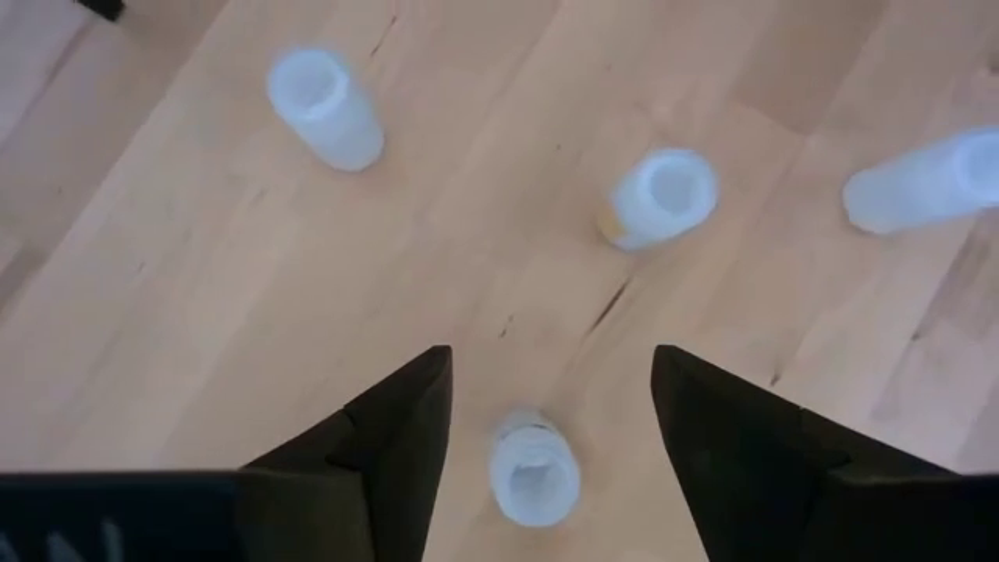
> The pale bottle: still ahead of the fingertips after they advance 9 cm in the direction they face? (Y/N)
N
> How far should the fingers shift up or down, in the wrist frame, to be in line with the pale bottle (cm)?
down by 7 cm
